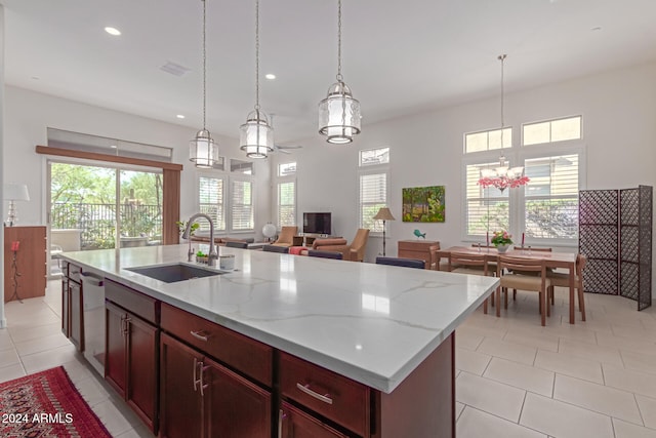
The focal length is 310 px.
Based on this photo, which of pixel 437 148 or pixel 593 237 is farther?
pixel 437 148

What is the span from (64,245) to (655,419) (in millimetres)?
8049

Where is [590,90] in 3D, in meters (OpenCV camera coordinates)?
(4.11, -2.00, 4.81)

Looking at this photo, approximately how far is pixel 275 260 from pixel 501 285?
9.56 feet

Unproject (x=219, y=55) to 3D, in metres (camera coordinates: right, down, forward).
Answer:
(-1.46, -2.21, 4.17)

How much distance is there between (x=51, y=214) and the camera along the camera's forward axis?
557 cm

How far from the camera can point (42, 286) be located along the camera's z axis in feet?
15.4

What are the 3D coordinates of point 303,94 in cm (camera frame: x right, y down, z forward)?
(-43, -222, 550)

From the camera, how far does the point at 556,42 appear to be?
12.7ft

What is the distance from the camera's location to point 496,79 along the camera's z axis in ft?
16.0

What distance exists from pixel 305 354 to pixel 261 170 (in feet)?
28.5

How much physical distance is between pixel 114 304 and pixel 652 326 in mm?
5166

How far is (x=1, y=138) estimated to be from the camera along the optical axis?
10.9 ft

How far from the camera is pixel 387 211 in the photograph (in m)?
6.55

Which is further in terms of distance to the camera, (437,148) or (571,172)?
(437,148)

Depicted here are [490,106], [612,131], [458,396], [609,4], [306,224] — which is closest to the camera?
[458,396]

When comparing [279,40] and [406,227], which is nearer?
[279,40]

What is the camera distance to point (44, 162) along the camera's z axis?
5.45 meters

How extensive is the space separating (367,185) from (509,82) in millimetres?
3384

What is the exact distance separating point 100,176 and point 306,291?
21.7 ft

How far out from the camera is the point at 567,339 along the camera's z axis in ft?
10.0

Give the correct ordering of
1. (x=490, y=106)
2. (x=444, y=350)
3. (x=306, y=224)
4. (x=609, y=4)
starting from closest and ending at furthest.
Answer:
1. (x=444, y=350)
2. (x=609, y=4)
3. (x=490, y=106)
4. (x=306, y=224)

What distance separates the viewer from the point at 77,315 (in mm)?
2504
